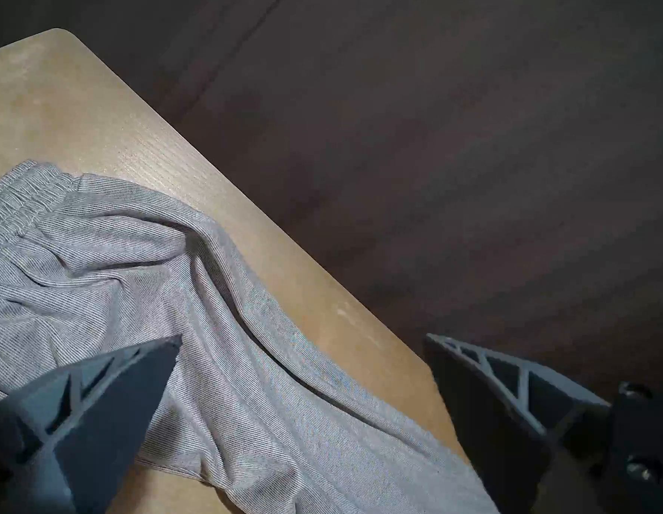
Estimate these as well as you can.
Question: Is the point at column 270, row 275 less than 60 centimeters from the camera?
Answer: Yep

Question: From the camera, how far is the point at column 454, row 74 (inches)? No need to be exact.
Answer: 30 inches

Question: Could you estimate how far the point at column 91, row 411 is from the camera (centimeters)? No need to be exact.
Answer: 7 centimeters

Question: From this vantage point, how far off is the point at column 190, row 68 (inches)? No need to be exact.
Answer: 33 inches

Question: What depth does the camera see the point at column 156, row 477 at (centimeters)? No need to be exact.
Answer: 24 centimeters

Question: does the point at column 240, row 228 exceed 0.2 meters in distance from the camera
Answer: Yep

